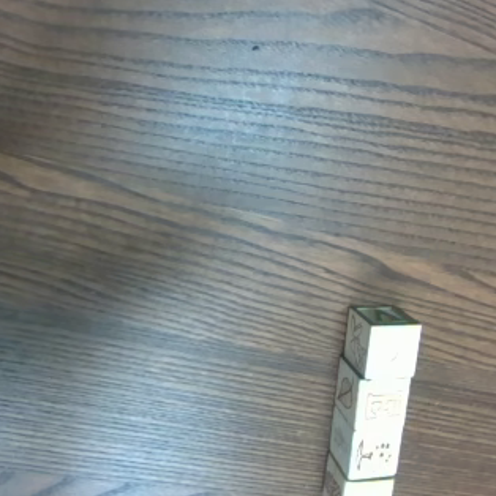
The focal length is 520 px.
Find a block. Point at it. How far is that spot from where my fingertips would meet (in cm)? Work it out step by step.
Where the fingertips would meet: pixel (250, 407), depth: about 9.5 cm
Block: pixel (384, 332), depth: about 26.7 cm
Ahead = object depth - fingertip depth = 26.7 - 9.5 = 17.2 cm
Right of the fingertips: about 6.8 cm
Down from the fingertips: about 2.2 cm
Straight-line distance = sqrt(ahead^2 + right^2 + down^2) = sqrt(17.2^2 + 6.8^2 + 2.2^2) = 18.6 cm
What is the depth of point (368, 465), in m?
0.281
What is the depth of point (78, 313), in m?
0.259
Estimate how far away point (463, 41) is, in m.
0.278
